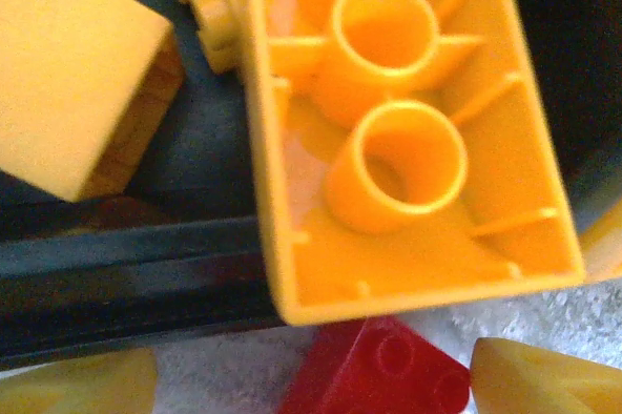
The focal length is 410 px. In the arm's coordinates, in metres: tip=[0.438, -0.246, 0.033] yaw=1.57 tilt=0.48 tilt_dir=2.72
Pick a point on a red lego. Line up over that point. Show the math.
Red lego: pixel (375, 394)
Spot straight below the gripper: (310, 363)
Gap right in the picture ≈ 0.012 m
Gap up in the picture ≈ -0.004 m
Picture right, in the arm's axes = (cos(yaw), sin(yaw)) = (cos(1.57), sin(1.57)) = (0.001, 1.000)
Picture up, in the arm's axes = (-sin(yaw), cos(yaw)) = (-1.000, 0.001)
Move = gap right × picture right + gap up × picture up = 0.012 × (0.001, 1.000) + (-0.004) × (-1.000, 0.001) = (0.004, 0.012) m
Goal = tip + move = (0.438, -0.246) + (0.004, 0.012) = (0.442, -0.234) m
Distance to move = √(0.004² + 0.012²) = 0.013 m
Lined up already (within 0.02 m)? 0.013 < 0.02, so yes
